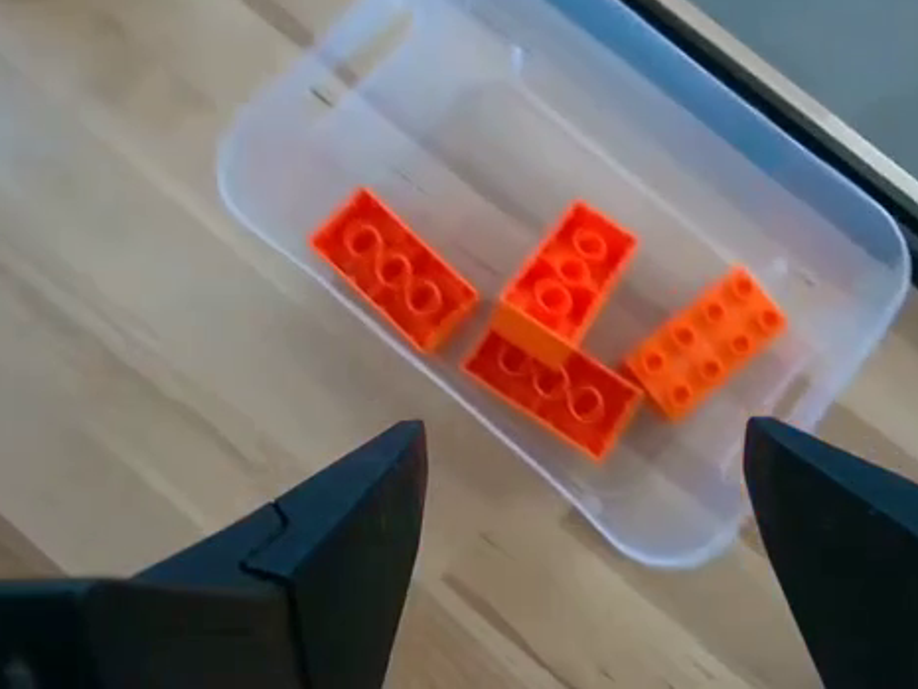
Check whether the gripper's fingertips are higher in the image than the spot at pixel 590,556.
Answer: Yes
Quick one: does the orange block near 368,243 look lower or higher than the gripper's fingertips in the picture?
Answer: Higher
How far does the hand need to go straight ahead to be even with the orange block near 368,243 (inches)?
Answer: Approximately 6.2 inches
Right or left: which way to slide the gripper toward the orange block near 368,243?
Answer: Left
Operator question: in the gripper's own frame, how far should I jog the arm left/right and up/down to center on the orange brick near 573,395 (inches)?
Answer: Right 0.2 inches and down 2.2 inches
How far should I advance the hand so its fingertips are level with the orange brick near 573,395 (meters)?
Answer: Approximately 0.130 meters
